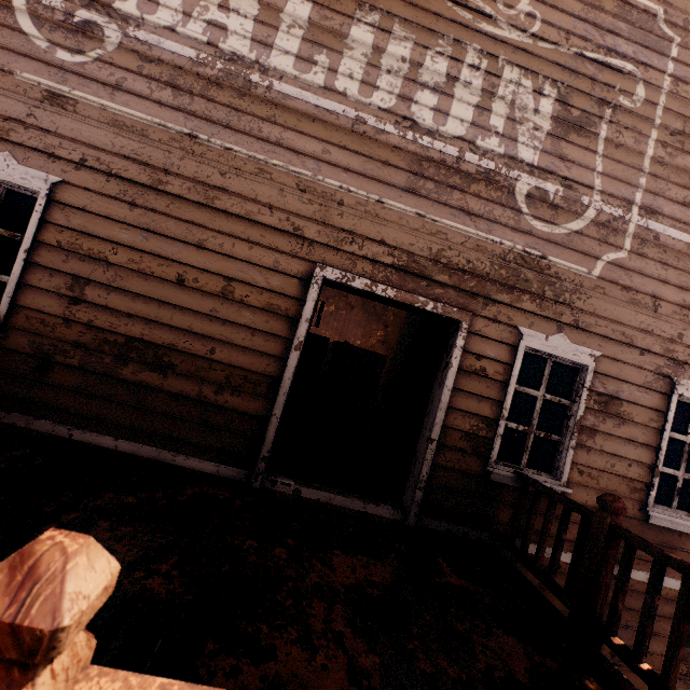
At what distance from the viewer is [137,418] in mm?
3410

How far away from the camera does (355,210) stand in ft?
12.2

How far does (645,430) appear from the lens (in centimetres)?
405

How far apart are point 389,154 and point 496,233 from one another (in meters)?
1.48

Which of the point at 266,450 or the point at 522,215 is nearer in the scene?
the point at 266,450

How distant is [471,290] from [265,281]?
2.25m

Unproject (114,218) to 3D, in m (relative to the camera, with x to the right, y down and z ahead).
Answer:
(-2.29, -1.26, 3.43)

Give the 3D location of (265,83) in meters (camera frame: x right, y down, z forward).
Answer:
(-0.84, -2.76, 3.64)

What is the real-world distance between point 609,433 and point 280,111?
5140 mm

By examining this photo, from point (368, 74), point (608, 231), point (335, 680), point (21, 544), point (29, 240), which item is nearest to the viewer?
point (335, 680)

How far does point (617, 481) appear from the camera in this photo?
13.1 feet

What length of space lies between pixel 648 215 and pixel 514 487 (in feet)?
11.9

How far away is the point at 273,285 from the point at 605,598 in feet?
12.5

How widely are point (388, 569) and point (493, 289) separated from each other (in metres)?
2.98

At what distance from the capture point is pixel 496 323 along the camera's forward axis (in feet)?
12.7

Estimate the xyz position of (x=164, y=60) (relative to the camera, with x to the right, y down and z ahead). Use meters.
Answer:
(-1.85, -2.91, 3.53)

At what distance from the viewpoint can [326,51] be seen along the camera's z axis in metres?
3.75

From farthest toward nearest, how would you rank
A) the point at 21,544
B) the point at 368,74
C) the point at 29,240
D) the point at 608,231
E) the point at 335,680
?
the point at 608,231 → the point at 368,74 → the point at 29,240 → the point at 21,544 → the point at 335,680

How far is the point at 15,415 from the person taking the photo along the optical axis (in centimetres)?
328

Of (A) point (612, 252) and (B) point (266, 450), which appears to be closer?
(B) point (266, 450)

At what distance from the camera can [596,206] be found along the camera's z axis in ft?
13.3

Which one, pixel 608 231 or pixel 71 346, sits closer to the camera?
pixel 71 346

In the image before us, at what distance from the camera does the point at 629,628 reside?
3943 mm
